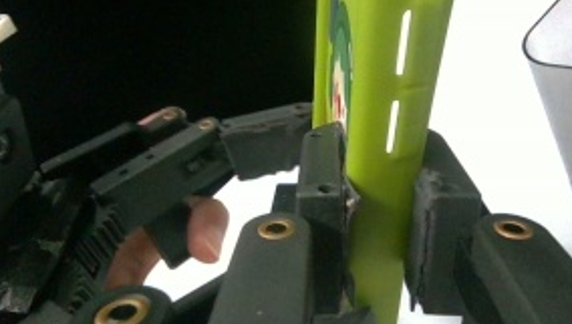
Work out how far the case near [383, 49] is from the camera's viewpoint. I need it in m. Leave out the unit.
0.068

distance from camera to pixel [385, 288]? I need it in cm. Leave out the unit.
9.1

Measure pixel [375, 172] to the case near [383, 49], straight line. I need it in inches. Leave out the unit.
0.9

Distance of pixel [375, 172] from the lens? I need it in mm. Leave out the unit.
79

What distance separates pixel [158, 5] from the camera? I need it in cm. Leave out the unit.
78.8

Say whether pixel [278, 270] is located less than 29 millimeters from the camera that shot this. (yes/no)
No.

